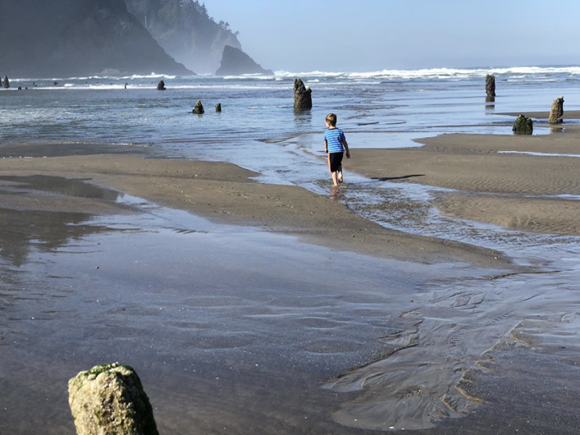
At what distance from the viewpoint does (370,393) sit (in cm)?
369

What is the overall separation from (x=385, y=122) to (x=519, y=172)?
12.5 m

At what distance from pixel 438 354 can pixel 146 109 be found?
33.4m

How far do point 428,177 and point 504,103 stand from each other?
24.2m

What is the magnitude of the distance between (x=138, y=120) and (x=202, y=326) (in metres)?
24.7

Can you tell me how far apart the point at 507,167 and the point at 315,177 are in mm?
3793

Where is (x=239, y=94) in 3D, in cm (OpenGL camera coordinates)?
(-397, 973, -5240)

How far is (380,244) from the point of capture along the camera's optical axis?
23.6ft

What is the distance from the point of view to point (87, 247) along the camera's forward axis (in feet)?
23.4

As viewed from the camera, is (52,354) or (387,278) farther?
(387,278)

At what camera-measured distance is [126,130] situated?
2347 centimetres

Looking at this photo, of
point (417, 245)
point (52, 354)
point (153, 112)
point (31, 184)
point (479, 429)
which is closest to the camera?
point (479, 429)

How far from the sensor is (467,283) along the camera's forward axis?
573 centimetres

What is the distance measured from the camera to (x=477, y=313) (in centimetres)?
496

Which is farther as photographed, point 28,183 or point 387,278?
point 28,183

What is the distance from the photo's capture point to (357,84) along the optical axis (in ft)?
234

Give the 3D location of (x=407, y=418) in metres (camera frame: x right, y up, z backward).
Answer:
(0.61, -1.04, -3.41)

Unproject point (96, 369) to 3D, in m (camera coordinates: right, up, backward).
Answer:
(-0.70, -0.55, -2.41)

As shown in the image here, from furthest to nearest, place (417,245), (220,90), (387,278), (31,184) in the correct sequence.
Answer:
1. (220,90)
2. (31,184)
3. (417,245)
4. (387,278)

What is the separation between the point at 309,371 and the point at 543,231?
4.87 m

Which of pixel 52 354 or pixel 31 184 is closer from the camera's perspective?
pixel 52 354

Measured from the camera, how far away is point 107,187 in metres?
11.1

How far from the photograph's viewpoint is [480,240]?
292 inches
